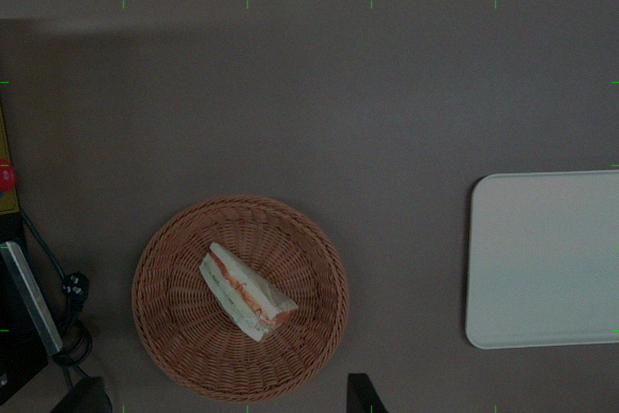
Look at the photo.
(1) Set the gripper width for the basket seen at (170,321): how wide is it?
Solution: About 29.2 centimeters.
